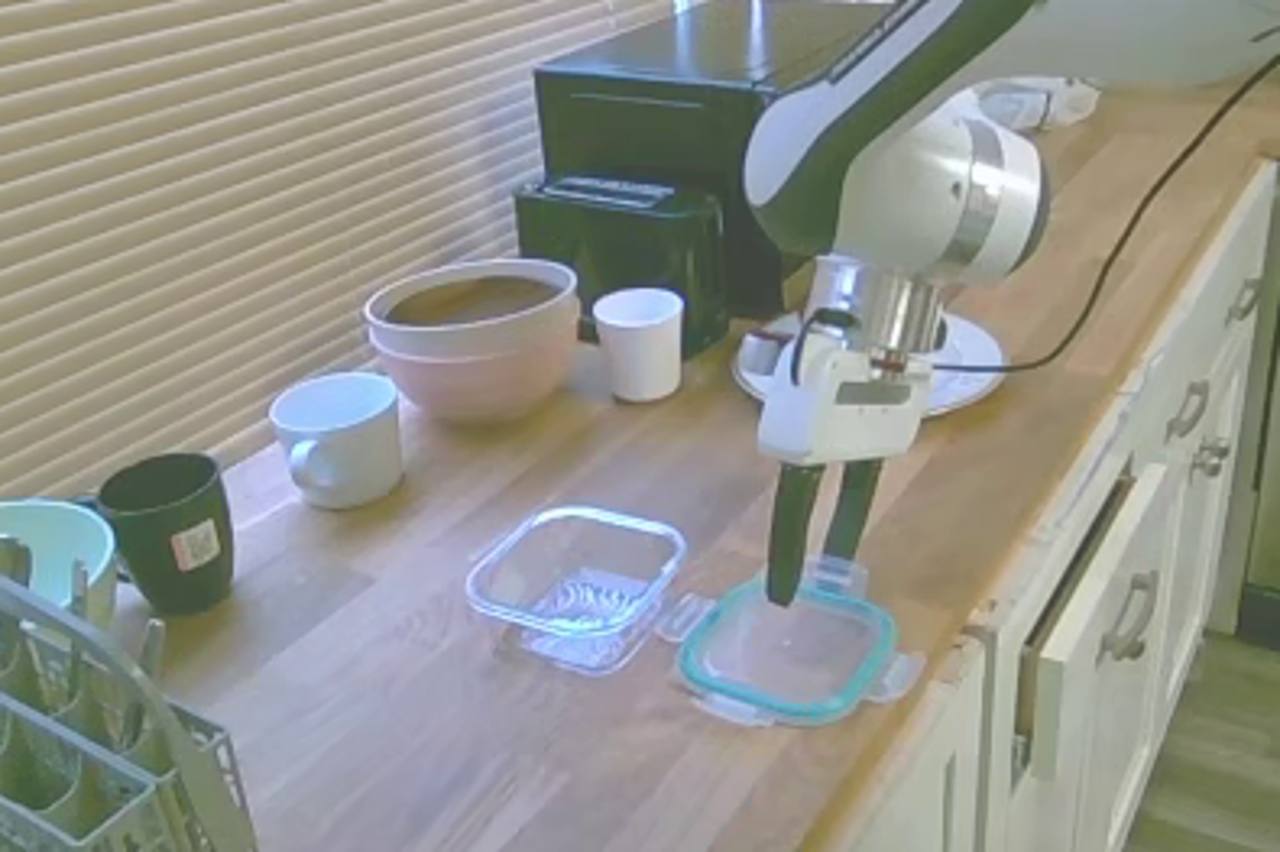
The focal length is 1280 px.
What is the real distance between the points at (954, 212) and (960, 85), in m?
0.12
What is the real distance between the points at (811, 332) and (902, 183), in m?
0.12
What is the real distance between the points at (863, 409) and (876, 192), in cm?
18.6
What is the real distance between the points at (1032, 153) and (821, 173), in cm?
13.9
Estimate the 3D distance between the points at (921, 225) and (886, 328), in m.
0.11
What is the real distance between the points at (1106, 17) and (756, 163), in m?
0.23
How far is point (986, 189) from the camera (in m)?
0.72
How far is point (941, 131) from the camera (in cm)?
72.2
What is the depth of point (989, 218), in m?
0.72
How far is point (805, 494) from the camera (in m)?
0.82
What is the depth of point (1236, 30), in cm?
53.3
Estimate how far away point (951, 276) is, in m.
0.76
